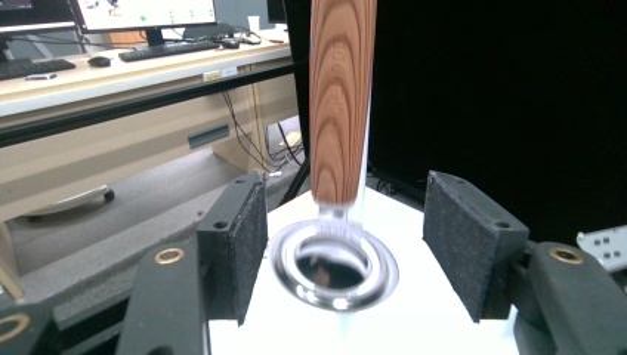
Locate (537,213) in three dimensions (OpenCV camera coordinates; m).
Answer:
(0.668, 0.107, 0.950)

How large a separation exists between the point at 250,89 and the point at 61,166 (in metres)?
0.84

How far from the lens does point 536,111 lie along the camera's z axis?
2.806ft

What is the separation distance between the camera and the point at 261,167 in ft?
5.99

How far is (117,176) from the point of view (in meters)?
1.33

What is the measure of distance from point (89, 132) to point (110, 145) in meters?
0.09

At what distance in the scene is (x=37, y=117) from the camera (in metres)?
1.05

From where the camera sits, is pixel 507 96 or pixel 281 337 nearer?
pixel 281 337

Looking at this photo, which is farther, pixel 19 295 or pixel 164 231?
pixel 164 231

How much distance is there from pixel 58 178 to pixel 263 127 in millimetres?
903

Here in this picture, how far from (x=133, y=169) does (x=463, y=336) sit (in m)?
1.38

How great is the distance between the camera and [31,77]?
112.0 centimetres

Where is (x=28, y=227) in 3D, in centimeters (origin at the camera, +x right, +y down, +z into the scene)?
(-141.5, 24.5, 158.2)

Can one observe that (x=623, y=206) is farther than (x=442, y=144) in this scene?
No

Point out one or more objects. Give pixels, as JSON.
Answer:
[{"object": "handle", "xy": [340, 95]}, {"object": "ring", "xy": [333, 266]}]

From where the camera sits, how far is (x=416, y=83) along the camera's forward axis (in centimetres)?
106.5

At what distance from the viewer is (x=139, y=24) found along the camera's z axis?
1461 mm

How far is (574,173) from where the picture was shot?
84.9 centimetres
